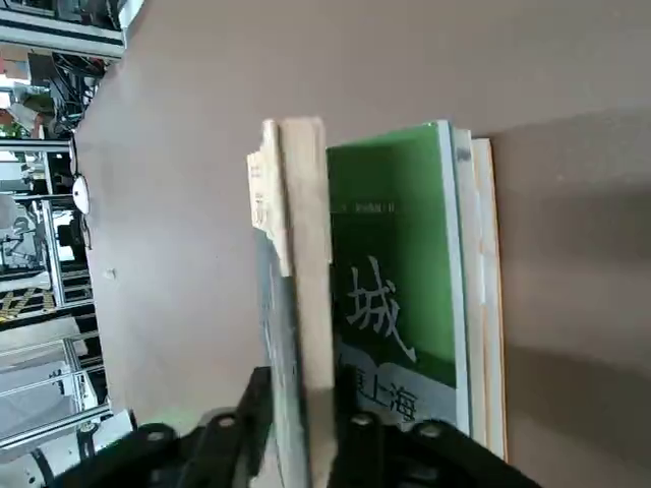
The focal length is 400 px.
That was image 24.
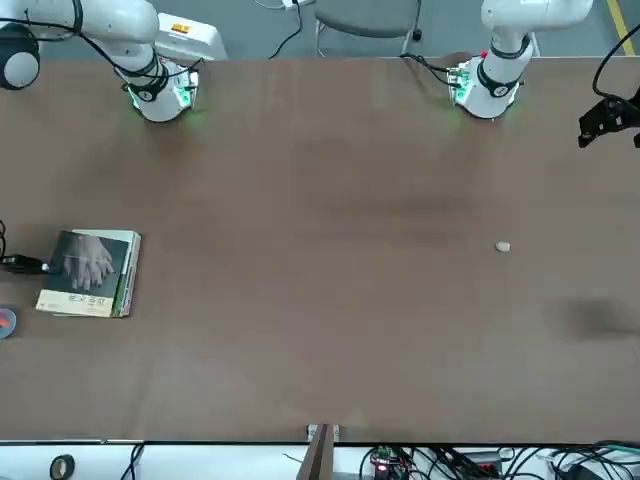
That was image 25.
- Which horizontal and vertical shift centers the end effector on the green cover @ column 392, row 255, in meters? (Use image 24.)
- Right 0.039 meters, then up 0.046 meters.
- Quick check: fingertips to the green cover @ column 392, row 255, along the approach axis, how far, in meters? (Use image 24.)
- 0.038 meters.
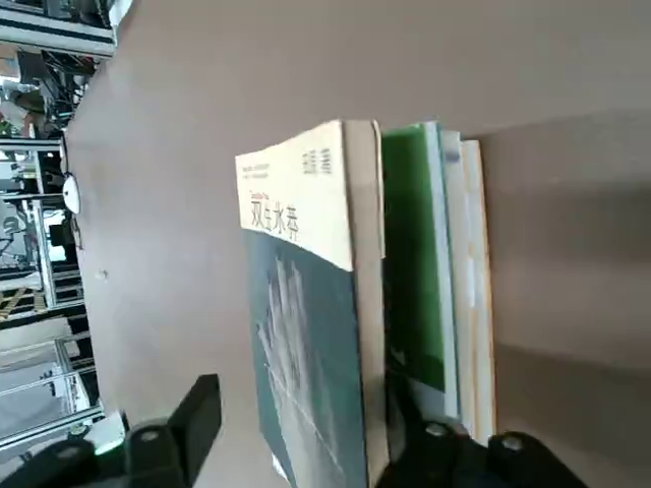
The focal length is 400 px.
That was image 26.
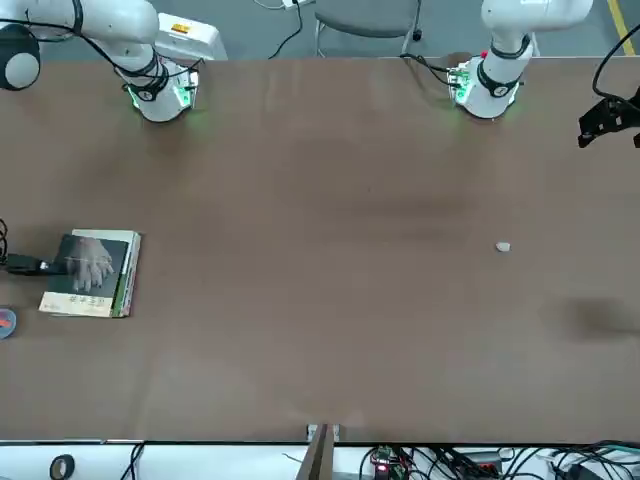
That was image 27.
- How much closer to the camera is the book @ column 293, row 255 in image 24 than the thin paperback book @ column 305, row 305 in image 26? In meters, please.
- 0.060 meters.
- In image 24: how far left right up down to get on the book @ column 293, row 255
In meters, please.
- Left 0.002 meters, then up 0.054 meters.
